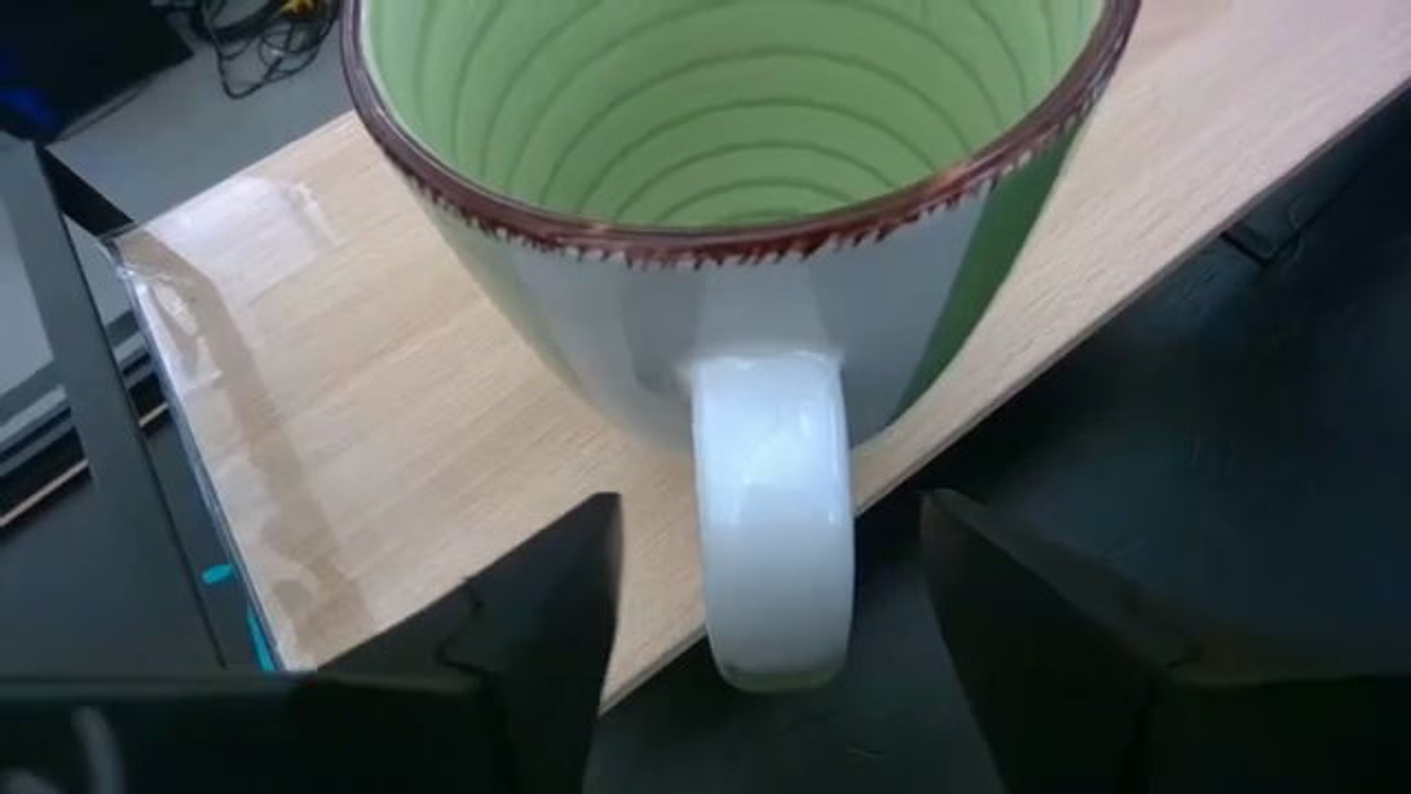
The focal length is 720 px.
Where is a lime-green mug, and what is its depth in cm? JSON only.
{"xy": [733, 179], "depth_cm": 13.2}
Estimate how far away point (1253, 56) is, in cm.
19.8
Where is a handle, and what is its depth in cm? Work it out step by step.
Pixel: (766, 398)
Opposite edges: (699, 526), (851, 515)
Span in pixels = √((851 - 699)² + (526 - 515)²) = 152 px
Physical span ≈ 1.5 cm
Distance from the camera = focal length · physical span / span in pixels = 720 · 1.5 / 152 = 7.1 cm
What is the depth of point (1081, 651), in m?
0.068
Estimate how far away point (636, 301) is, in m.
0.065
